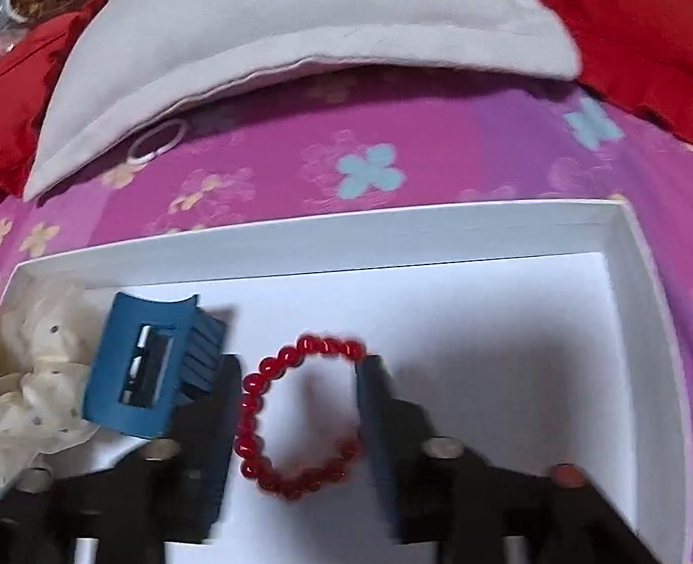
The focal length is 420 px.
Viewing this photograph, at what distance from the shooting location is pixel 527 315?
163 mm

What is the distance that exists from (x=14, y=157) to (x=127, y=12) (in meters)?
0.199

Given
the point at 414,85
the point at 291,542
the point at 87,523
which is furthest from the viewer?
the point at 414,85

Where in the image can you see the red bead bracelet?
(295, 420)

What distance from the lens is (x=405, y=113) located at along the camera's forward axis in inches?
9.33

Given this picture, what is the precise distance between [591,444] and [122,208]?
0.300 m

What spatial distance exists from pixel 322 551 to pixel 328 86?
0.268m

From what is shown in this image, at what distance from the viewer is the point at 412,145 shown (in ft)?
0.735

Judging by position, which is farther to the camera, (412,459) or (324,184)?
(324,184)

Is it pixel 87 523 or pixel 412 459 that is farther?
pixel 412 459

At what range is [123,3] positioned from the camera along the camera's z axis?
0.245m

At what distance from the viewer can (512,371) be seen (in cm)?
15.4

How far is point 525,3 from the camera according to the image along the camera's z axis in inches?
7.70

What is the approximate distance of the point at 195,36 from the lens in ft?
0.705

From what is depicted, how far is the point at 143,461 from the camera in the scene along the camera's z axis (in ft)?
0.230

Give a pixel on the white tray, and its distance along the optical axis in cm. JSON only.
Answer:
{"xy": [639, 269], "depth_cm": 13.3}

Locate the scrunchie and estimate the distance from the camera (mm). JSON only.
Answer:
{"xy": [35, 392], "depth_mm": 137}

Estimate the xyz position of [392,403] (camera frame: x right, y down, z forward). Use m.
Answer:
(0.011, 0.028, 0.097)

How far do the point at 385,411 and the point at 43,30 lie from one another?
1.717 feet

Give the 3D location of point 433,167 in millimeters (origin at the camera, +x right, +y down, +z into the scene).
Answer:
(46, -59, 213)
